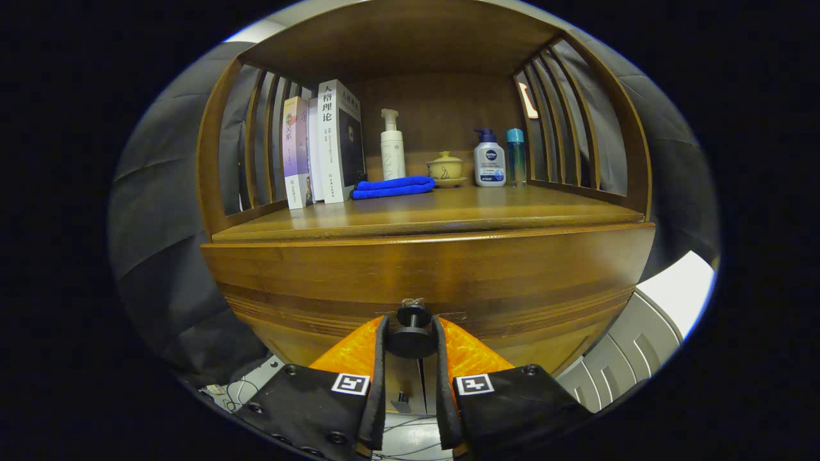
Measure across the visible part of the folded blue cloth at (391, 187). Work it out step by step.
Real span ≈ 13.4 cm
Edge pixels: (353, 191), (435, 183)
Span in pixels = √((435 - 353)² + (191 - 183)²) = 82 px
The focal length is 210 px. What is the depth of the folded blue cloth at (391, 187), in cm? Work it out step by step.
Depth = focal length × real span / span in pixels = 210 × 13.4 / 82 = 34.3 cm
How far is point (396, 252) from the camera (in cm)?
15.0
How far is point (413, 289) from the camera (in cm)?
15.8
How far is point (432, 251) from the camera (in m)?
0.147
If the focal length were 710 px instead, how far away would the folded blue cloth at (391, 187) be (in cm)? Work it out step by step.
Depth = focal length × real span / span in pixels = 710 × 13.4 / 82 = 116.0 cm
